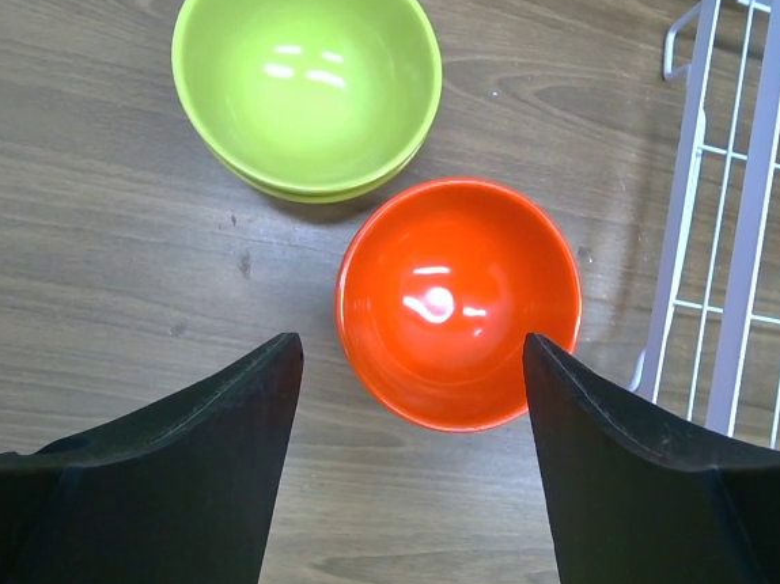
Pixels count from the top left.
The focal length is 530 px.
[request] To put the glossy red-orange round bowl at pixel (459, 266) where the lime bowl at pixel (309, 63) is, should it go right or left in the photo?
[reply] Left
[request] Which vertical direction in the frame gets the glossy red-orange round bowl at pixel (459, 266) over to the lime bowl at pixel (309, 63)?
[reply] Up
